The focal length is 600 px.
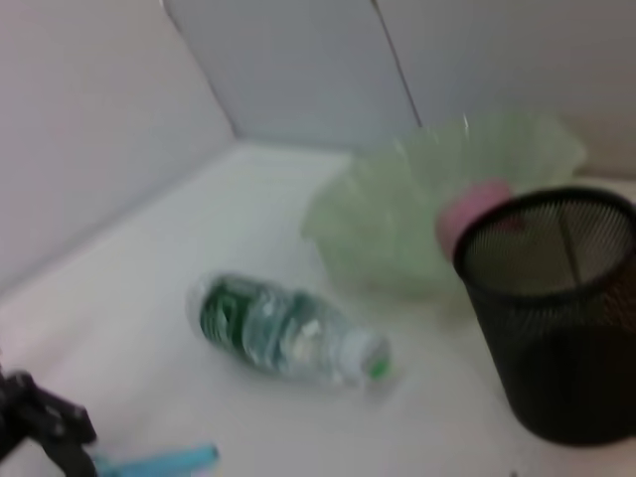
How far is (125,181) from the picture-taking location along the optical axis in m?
0.83

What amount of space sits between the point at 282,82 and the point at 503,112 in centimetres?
30.7

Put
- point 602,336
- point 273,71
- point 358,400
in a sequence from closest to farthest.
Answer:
point 602,336 < point 358,400 < point 273,71

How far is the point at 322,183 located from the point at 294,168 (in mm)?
83

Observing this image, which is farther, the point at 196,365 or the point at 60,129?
the point at 60,129

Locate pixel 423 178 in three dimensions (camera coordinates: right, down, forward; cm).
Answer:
(8.9, -5.5, 54.0)

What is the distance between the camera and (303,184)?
0.71 meters

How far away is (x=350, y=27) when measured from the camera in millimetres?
574

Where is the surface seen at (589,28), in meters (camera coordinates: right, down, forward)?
(0.177, -0.141, 0.405)

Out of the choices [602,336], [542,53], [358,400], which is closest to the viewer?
[602,336]

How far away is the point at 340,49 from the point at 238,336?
0.33 meters

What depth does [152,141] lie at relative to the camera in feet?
2.77

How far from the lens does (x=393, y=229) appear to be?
52.6cm

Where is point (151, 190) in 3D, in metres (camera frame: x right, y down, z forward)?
(-0.246, -0.070, 0.857)

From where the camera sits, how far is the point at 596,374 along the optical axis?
10.42 inches

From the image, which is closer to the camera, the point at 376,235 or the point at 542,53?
the point at 542,53

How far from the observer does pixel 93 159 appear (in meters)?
0.81

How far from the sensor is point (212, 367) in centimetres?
47.6

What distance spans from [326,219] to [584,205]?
23.5cm

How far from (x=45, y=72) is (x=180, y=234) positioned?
10.44 inches

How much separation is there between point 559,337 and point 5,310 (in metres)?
0.70

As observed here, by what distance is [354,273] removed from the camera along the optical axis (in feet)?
1.55

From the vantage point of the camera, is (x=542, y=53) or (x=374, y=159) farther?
(x=374, y=159)
